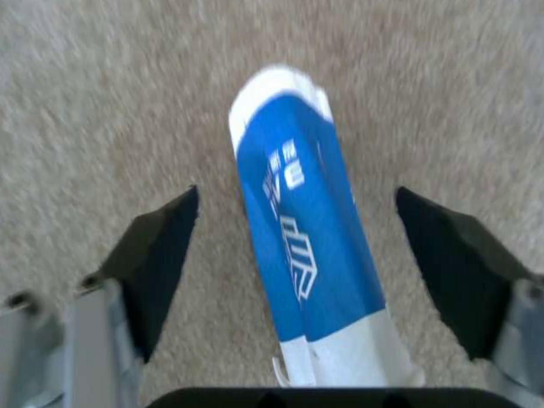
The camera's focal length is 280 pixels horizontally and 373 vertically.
> What's the distance from my viewpoint to pixel column 451, row 266?
Options: 9 cm | 18 cm
9 cm
> please estimate depth for pixel column 464, row 230
Options: 18 cm | 9 cm
9 cm
> For this image, determine the depth of pixel column 121, row 266.
Options: 4 cm | 8 cm
8 cm
